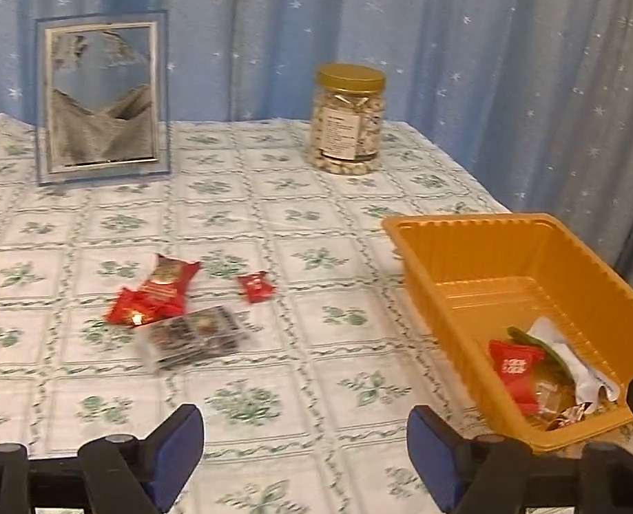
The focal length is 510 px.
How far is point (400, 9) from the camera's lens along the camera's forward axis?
84.4 centimetres

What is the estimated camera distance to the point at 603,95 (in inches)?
44.57

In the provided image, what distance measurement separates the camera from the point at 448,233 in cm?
49.1

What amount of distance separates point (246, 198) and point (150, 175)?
0.137 m

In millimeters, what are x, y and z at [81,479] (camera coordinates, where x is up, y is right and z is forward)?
(-40, -43, 81)

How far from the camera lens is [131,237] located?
513mm

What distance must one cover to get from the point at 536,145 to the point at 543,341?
760 millimetres

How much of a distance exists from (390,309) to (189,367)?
0.620 ft

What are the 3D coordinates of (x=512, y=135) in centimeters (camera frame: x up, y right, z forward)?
(27.1, 42.6, 105.2)

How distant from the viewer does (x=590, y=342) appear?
44.6cm

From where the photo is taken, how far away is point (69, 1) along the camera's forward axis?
0.713m

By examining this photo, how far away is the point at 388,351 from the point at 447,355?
0.162 ft

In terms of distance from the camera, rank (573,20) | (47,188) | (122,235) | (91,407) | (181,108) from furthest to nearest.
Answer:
(573,20) → (181,108) → (47,188) → (122,235) → (91,407)

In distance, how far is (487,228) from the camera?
0.502 meters

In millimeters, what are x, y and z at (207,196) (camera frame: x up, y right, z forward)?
(73, -130, 605)

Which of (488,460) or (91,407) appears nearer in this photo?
(488,460)

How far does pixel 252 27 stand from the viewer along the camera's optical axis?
0.813 m

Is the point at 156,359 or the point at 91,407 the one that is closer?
the point at 91,407

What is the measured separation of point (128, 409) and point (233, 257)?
206 millimetres

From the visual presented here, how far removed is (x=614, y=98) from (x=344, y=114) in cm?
90.3

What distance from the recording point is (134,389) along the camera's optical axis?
352 mm

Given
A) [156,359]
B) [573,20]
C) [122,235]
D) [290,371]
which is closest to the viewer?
[156,359]

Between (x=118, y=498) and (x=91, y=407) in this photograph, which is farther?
(x=91, y=407)
